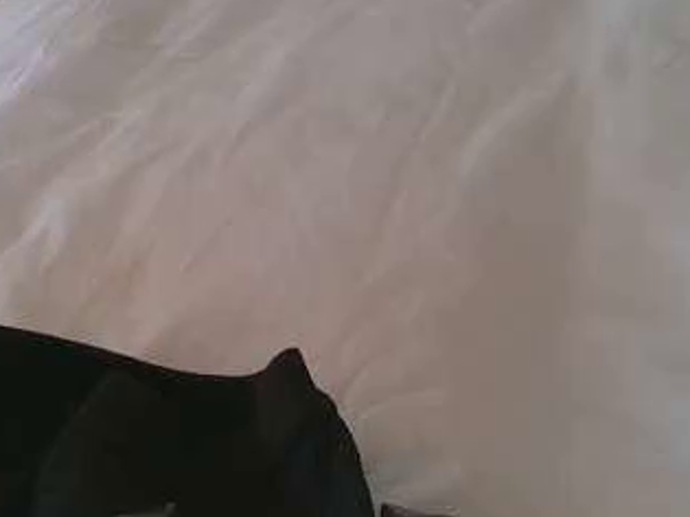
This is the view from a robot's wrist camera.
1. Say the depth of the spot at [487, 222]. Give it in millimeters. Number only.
346
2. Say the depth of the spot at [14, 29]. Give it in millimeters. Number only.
709
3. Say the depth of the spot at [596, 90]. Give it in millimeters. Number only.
395
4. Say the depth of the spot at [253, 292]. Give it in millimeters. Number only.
345
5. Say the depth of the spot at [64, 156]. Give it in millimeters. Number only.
493
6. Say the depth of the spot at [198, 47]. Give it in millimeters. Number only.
568
